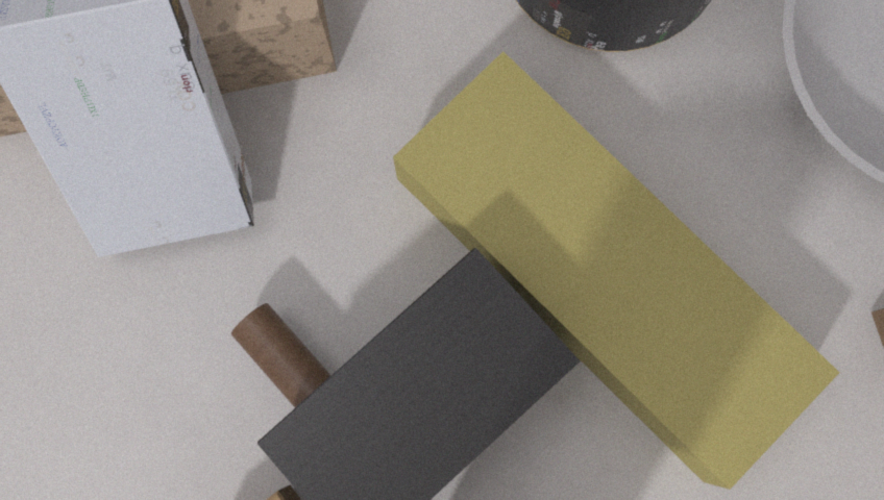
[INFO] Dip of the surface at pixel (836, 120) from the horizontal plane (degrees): 44
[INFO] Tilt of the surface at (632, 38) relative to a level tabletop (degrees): 90
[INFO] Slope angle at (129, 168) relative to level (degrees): 58
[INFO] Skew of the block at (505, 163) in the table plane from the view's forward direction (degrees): 45
